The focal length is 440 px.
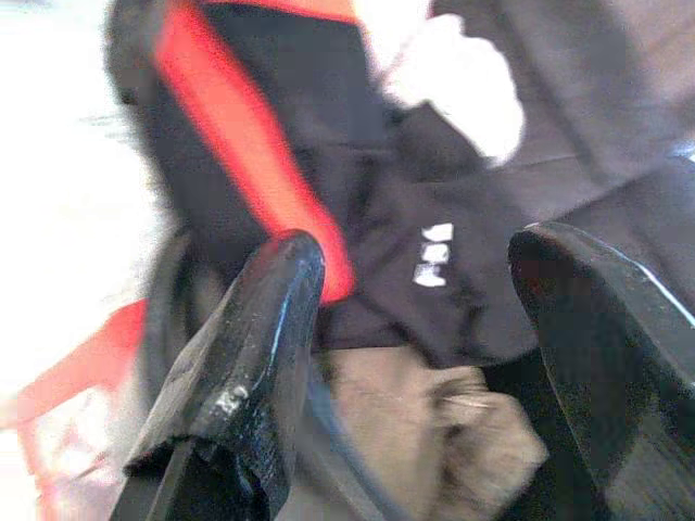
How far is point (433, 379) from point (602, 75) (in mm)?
916

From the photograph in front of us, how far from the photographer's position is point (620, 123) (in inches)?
36.08

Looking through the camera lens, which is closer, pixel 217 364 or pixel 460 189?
pixel 217 364

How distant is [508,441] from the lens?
0.28m

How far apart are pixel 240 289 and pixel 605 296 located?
0.06 m

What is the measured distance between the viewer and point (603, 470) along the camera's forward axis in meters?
0.07

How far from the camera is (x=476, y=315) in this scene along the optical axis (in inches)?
11.63

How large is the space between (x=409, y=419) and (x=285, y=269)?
0.745 feet

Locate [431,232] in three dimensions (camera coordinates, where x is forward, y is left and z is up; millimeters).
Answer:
(286, -54, 16)

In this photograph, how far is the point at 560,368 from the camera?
84 mm

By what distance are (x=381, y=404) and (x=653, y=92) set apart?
3.198 feet

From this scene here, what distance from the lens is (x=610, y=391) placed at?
0.225ft

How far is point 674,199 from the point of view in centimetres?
89.4

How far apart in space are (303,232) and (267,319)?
3.2cm

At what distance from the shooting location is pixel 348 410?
0.816 feet

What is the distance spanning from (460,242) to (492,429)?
124 mm

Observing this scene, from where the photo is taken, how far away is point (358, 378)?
25.9 centimetres

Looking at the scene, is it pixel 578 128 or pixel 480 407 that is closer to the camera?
pixel 480 407

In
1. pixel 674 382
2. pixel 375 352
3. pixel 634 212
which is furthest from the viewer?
pixel 634 212

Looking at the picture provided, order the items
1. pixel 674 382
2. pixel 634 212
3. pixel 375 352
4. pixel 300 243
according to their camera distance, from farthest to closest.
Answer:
1. pixel 634 212
2. pixel 375 352
3. pixel 300 243
4. pixel 674 382

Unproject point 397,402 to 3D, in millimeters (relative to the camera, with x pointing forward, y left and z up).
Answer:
(273, -31, -90)

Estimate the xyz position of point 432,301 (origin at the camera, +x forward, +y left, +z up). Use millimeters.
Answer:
(276, -53, -28)

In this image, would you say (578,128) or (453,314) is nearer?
(453,314)
